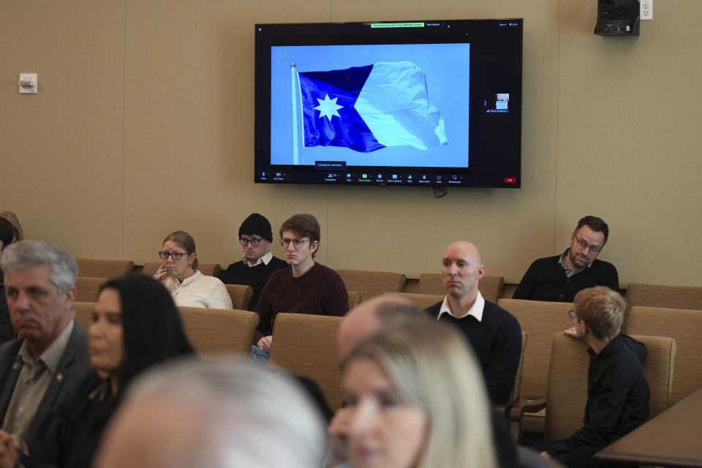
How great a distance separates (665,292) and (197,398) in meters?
5.98

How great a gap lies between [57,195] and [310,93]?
2.56 m

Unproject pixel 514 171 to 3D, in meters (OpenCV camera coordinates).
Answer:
(1.22, -0.47, 6.36)

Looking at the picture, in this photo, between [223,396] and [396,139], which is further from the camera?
[396,139]

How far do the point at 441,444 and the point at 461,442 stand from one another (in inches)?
1.4

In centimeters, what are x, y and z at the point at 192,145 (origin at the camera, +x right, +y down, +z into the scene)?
(-134, -75, 724)

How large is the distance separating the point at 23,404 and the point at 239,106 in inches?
183

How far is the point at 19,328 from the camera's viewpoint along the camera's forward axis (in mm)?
2779

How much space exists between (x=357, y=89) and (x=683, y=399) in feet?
12.6

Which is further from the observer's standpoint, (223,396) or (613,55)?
(613,55)

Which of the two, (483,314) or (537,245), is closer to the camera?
(483,314)

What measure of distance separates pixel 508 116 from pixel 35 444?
465cm

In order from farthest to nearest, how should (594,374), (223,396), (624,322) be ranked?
1. (624,322)
2. (594,374)
3. (223,396)

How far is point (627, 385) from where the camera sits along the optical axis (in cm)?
347

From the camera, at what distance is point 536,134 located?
6.48 metres

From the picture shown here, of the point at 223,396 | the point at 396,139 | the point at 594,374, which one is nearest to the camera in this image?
the point at 223,396

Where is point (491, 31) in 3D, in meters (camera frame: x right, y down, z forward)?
(1.04, -1.50, 6.34)

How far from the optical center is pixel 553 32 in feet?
21.1

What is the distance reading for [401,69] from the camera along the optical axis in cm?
659

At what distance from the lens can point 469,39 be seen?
6.40 m

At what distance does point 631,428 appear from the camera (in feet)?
11.6

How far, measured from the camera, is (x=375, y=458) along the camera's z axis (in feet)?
3.97

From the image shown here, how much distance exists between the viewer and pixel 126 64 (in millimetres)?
7352
